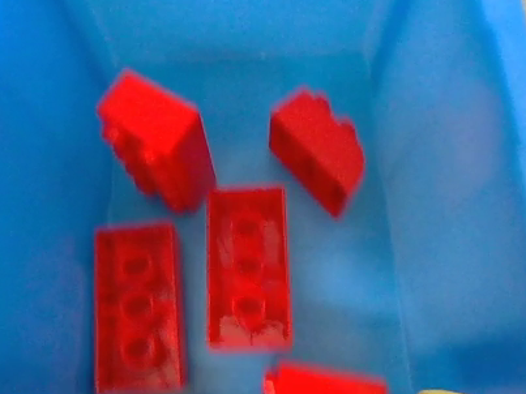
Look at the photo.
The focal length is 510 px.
Prompt: Could you tell me how long the small red studded plastic brick at (248, 298) is in the real world? No need to be exact.
Response: I'd say 6 cm.

Prompt: How far away does the bright blue rectangular plastic tray at (452, 281) sit from the point where this was shot? No need to be exact.
Response: Its depth is about 16 cm.

Prompt: Do you know how wide the small red studded plastic brick at (248, 298) is? No need to be exact.
Response: Approximately 3 cm.

Prompt: How much distance lies between the bright blue rectangular plastic tray at (452, 281) and the small red studded plastic brick at (248, 298), point to point? No need to be exact.
Response: approx 7 cm

